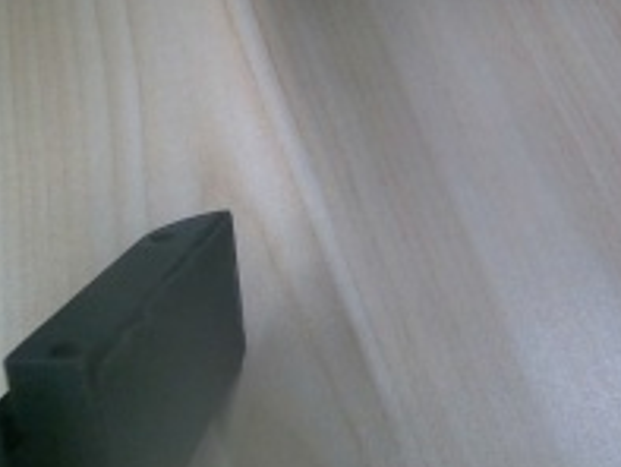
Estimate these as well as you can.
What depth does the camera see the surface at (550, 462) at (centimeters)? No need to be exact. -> about 9 centimeters
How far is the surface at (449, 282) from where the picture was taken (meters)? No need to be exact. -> about 0.10 meters
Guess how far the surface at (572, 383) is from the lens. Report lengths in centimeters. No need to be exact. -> about 9 centimeters
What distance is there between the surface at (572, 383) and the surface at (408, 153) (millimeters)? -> about 47 millimeters
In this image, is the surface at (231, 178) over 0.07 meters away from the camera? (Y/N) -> Y
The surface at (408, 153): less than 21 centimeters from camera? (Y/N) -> Y
